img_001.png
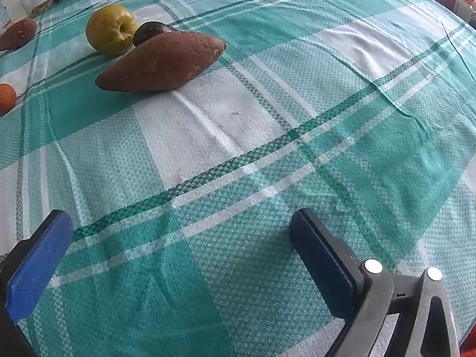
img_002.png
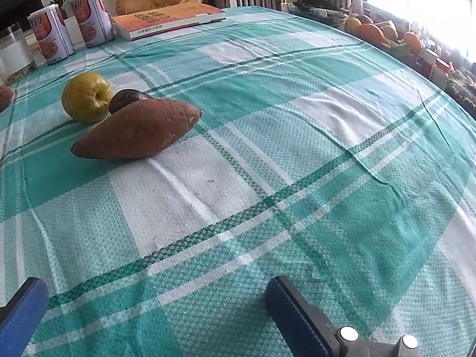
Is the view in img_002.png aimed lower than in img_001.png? no
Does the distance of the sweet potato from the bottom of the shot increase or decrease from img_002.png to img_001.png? increase
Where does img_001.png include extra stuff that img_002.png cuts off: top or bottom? bottom
